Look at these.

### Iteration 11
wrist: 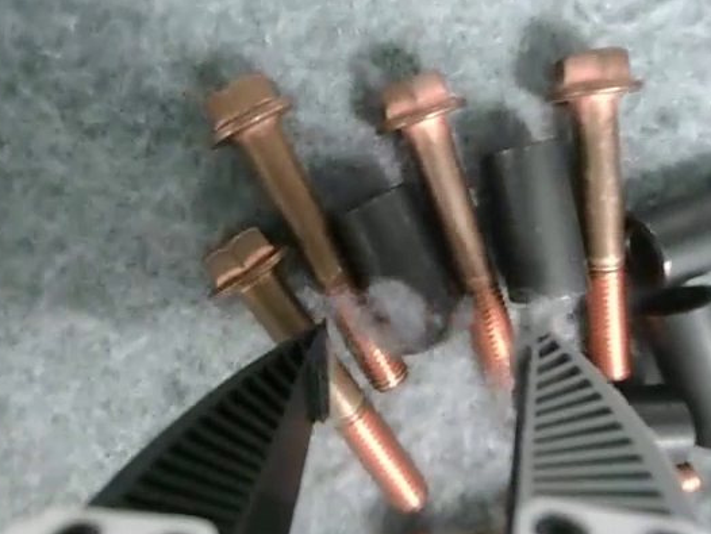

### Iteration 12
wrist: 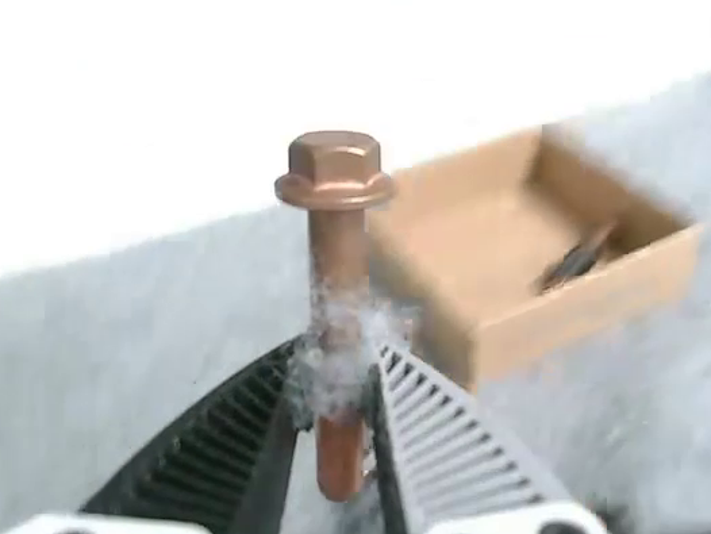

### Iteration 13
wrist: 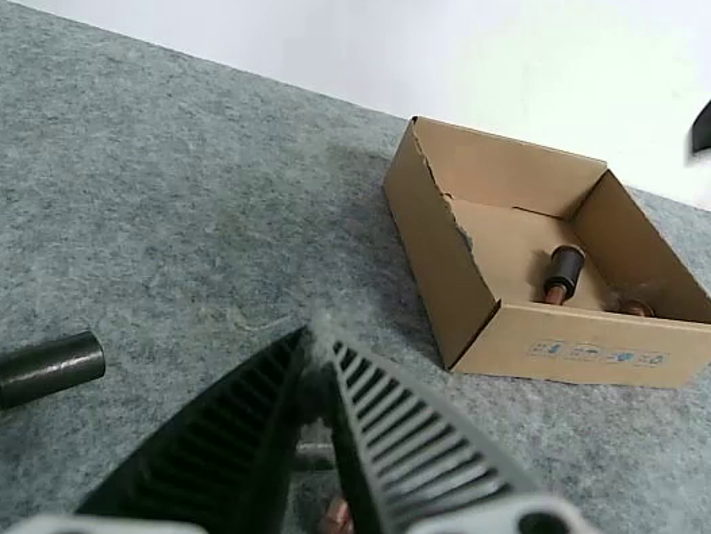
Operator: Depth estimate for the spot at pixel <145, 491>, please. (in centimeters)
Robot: 8.6
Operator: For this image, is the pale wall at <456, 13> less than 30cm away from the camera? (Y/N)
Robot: N
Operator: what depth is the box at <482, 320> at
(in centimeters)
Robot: 26.8
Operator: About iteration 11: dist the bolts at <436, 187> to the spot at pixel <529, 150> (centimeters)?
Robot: 2.0
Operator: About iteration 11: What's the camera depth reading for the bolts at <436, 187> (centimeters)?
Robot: 13.1
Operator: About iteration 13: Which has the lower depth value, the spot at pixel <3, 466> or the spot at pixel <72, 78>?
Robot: spot at pixel <3, 466>
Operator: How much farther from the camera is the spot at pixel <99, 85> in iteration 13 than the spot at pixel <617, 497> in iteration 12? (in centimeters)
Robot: 6.7
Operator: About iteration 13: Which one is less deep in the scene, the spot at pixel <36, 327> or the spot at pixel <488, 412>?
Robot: spot at pixel <36, 327>
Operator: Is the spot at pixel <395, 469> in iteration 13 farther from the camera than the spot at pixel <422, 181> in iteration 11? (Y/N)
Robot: N
